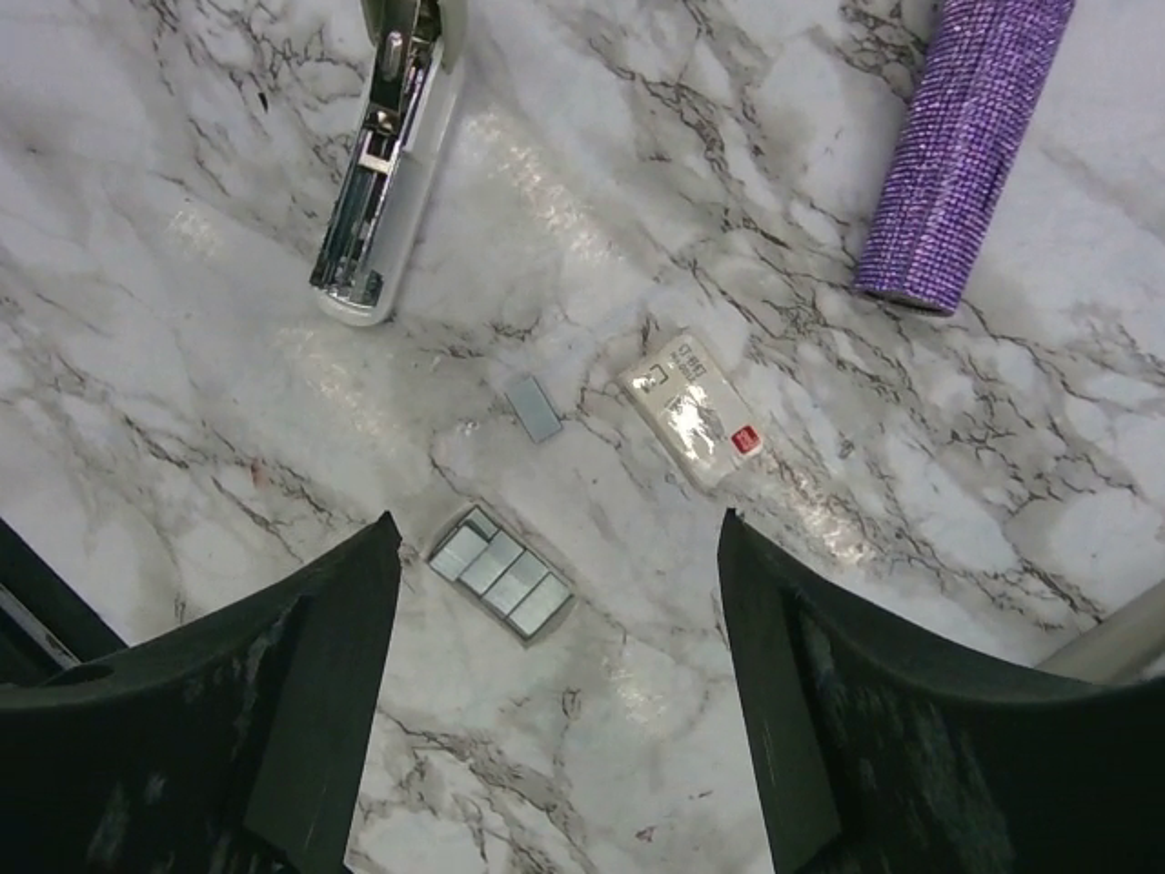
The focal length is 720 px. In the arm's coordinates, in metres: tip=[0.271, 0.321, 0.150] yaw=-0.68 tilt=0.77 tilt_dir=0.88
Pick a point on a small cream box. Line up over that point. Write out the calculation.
Small cream box: pixel (690, 406)
Spot straight below the gripper: (567, 456)
Offset right in the picture ≈ 0.045 m
Offset up in the picture ≈ 0.020 m
Picture right, in the arm's axes = (cos(yaw), sin(yaw)) = (cos(-0.68), sin(-0.68)) = (0.778, -0.629)
Picture up, in the arm's axes = (-sin(yaw), cos(yaw)) = (0.629, 0.778)
Move = offset right · picture right + offset up · picture up = 0.045 · (0.778, -0.629) + 0.020 · (0.629, 0.778) = (0.048, -0.013) m
New position = tip + move = (0.271, 0.321) + (0.048, -0.013) = (0.319, 0.308) m
Distance to move = √(0.048² + (-0.013)²) = 0.050 m
Lined up already (within 0.02 m)? 0.050 ≥ 0.02, so no
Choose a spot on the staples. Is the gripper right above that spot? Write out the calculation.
Staples: pixel (532, 406)
Spot straight below the gripper: (567, 456)
Offset right in the picture ≈ -0.013 m
Offset up in the picture ≈ 0.019 m
Picture right, in the arm's axes = (cos(yaw), sin(yaw)) = (cos(-0.68), sin(-0.68)) = (0.778, -0.629)
Picture up, in the arm's axes = (-sin(yaw), cos(yaw)) = (0.629, 0.778)
Move = offset right · picture right + offset up · picture up = -0.013 · (0.778, -0.629) + 0.019 · (0.629, 0.778) = (0.002, 0.023) m
New position = tip + move = (0.271, 0.321) + (0.002, 0.023) = (0.273, 0.344) m
Distance to move = √(0.002² + 0.023²) = 0.023 m
Lined up (within 0.02 m)? 0.023 ≥ 0.02, so no
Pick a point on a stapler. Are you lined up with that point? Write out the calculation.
Stapler: pixel (384, 164)
Spot straight below the gripper: (567, 456)
Offset right in the picture ≈ -0.060 m
Offset up in the picture ≈ 0.102 m
Picture right, in the arm's axes = (cos(yaw), sin(yaw)) = (cos(-0.68), sin(-0.68)) = (0.778, -0.629)
Picture up, in the arm's axes = (-sin(yaw), cos(yaw)) = (0.629, 0.778)
Move = offset right · picture right + offset up · picture up = -0.060 · (0.778, -0.629) + 0.102 · (0.629, 0.778) = (0.017, 0.117) m
New position = tip + move = (0.271, 0.321) + (0.017, 0.117) = (0.288, 0.438) m
Distance to move = √(0.017² + 0.117²) = 0.118 m
Lined up (within 0.02 m)? 0.118 ≥ 0.02, so no
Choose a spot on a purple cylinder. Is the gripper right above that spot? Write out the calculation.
Purple cylinder: pixel (956, 148)
Spot straight below the gripper: (567, 456)
Offset right in the picture ≈ 0.129 m
Offset up in the picture ≈ 0.104 m
Picture right, in the arm's axes = (cos(yaw), sin(yaw)) = (cos(-0.68), sin(-0.68)) = (0.778, -0.629)
Picture up, in the arm's axes = (-sin(yaw), cos(yaw)) = (0.629, 0.778)
Move = offset right · picture right + offset up · picture up = 0.129 · (0.778, -0.629) + 0.104 · (0.629, 0.778) = (0.166, 0.000) m
New position = tip + move = (0.271, 0.321) + (0.166, 0.000) = (0.437, 0.321) m
Distance to move = √(0.166² + 0.000²) = 0.166 m
Lined up (within 0.02 m)? 0.166 ≥ 0.02, so no
